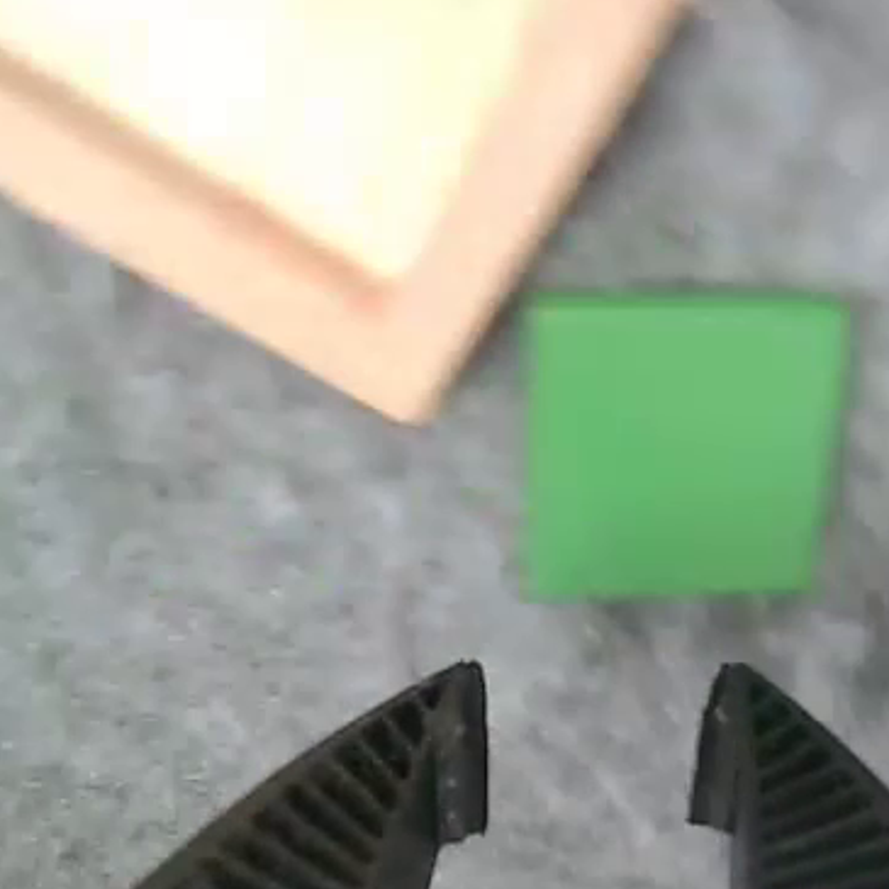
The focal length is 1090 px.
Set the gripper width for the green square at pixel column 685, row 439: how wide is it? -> 1.4 inches
